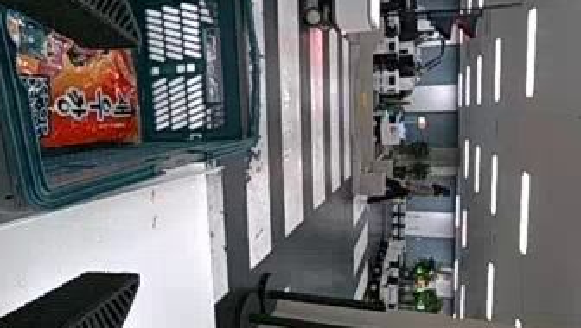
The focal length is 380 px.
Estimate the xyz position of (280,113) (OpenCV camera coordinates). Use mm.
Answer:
(-81, -428, 3146)

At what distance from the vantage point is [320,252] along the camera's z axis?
15.013 ft

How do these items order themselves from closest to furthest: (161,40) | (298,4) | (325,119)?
(161,40)
(298,4)
(325,119)

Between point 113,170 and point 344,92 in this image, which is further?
point 344,92

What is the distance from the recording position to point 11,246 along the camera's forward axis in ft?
1.080

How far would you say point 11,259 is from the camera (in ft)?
1.077

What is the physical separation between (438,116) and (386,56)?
6107 mm

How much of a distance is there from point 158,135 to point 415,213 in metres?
14.967

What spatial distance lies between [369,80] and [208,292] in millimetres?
7196

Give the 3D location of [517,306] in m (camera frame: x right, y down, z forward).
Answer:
(3.591, 2.259, 5.960)

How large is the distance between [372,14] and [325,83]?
3.689 ft

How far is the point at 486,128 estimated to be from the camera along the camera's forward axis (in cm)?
882.2

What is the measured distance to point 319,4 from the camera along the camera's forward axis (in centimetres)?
393.6

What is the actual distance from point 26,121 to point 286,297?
2.845m

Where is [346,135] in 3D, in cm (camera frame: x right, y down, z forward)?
(89.9, -45.9, 604.5)

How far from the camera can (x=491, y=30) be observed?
823.4cm

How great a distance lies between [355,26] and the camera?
12.344 ft

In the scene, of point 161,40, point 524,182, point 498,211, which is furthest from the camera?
point 498,211

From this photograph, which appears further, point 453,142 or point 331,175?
point 453,142

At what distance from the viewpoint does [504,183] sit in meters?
7.051

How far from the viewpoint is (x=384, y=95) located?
988.9 cm

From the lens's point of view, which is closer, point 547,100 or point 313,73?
point 313,73

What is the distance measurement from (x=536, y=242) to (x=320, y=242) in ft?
10.133
